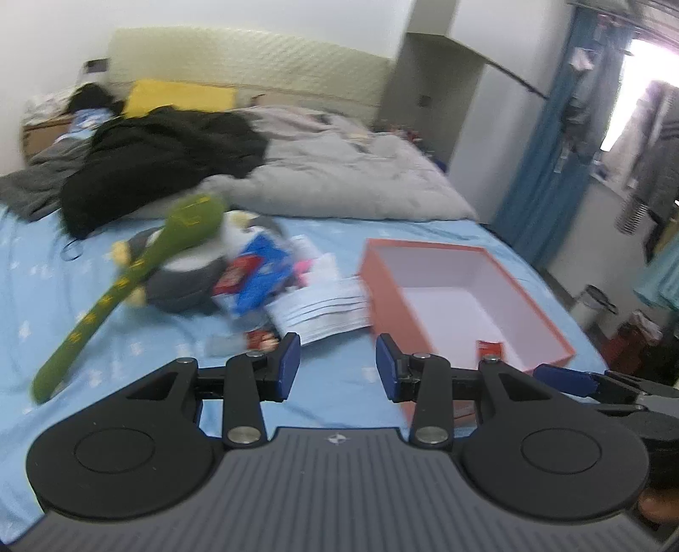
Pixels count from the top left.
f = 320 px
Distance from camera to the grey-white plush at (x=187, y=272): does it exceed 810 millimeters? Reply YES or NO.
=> NO
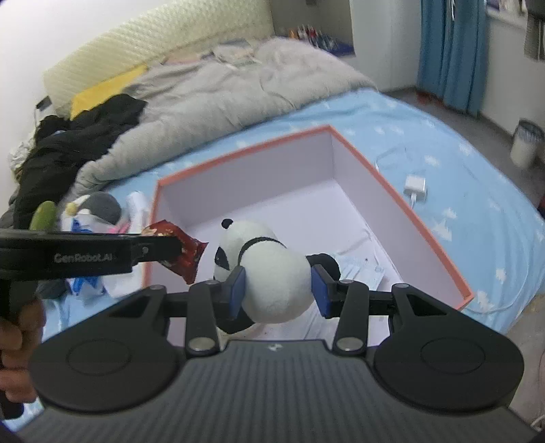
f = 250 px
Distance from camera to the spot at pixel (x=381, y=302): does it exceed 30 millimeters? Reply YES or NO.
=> YES
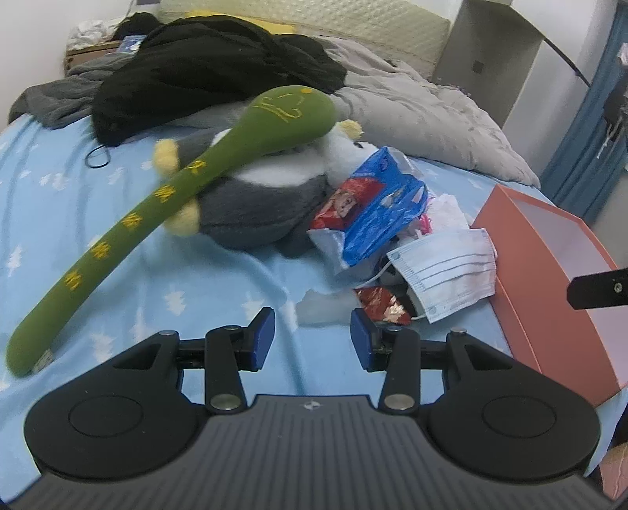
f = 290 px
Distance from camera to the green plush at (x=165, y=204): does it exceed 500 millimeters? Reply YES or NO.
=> NO
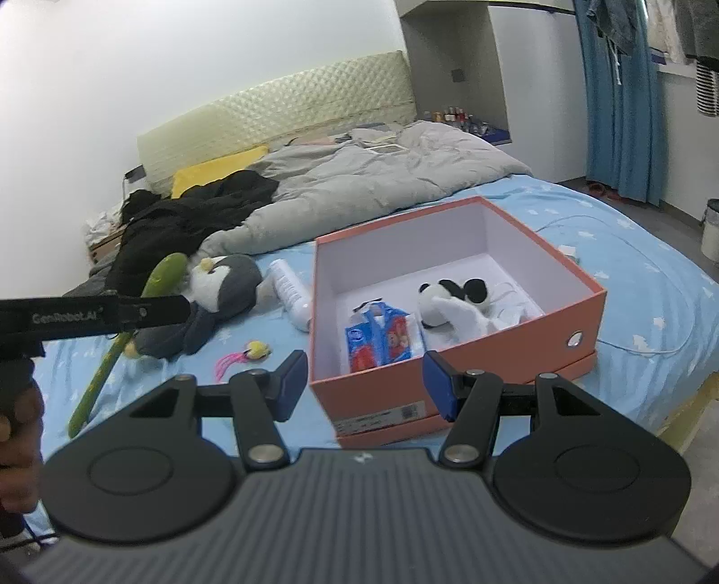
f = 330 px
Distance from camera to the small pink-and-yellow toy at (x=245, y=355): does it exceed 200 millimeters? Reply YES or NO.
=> YES
